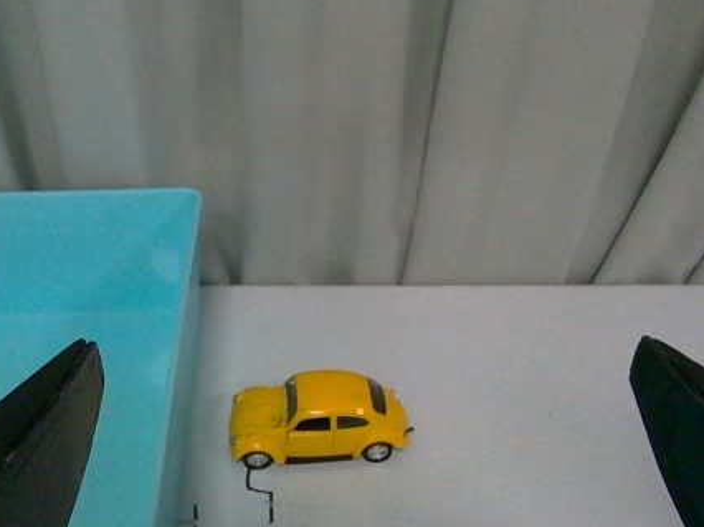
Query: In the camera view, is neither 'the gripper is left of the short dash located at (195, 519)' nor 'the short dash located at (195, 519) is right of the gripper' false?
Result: no
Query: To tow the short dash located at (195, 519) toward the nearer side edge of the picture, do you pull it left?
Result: yes
